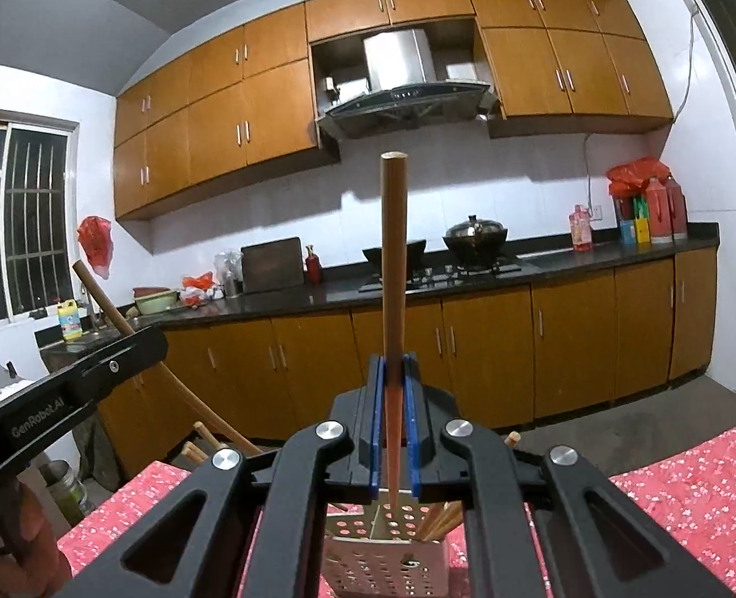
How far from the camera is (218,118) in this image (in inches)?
62.36

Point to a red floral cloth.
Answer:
[722, 481]

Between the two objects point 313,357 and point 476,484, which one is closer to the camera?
point 476,484

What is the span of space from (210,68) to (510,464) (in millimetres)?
2284

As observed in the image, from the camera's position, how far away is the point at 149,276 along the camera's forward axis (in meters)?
2.237

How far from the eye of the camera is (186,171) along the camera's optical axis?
1688 mm

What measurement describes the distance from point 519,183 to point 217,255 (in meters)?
1.894

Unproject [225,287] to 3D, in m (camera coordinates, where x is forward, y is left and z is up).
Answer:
(2.053, 0.929, 0.068)

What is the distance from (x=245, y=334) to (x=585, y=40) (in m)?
2.387

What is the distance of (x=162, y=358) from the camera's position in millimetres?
155

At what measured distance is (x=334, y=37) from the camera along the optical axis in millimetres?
1390

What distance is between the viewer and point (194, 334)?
161.1 cm

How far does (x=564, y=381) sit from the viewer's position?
1.310 metres

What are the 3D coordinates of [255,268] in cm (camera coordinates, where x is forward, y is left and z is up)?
(202.6, 70.4, 18.4)

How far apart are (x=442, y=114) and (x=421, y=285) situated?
957 mm

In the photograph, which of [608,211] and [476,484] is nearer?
[476,484]

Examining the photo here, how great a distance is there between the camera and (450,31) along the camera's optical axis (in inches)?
54.54

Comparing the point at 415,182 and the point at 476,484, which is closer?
the point at 476,484

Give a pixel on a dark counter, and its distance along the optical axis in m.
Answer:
(586,263), 1.211 m
